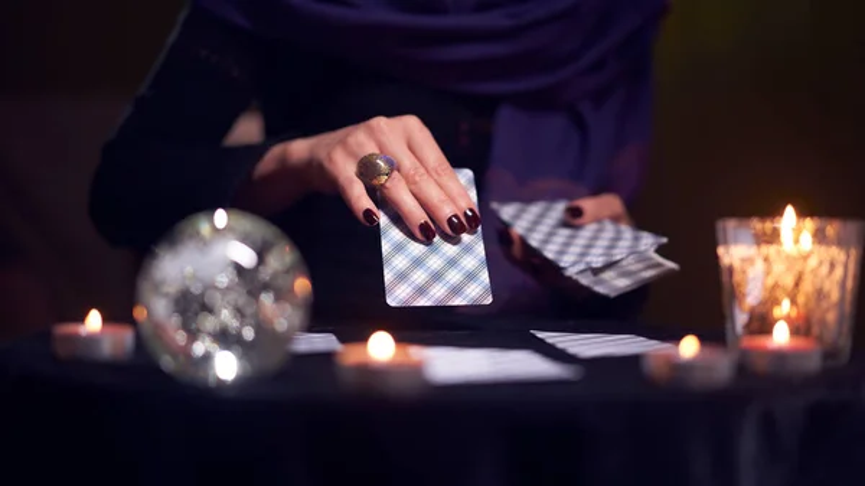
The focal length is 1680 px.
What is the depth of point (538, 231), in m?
1.04
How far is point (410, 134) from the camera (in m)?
0.94
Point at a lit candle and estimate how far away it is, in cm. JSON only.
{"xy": [689, 365], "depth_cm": 71.2}
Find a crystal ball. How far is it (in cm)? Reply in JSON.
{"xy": [222, 299], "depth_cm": 73.2}
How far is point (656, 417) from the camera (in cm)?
68.3
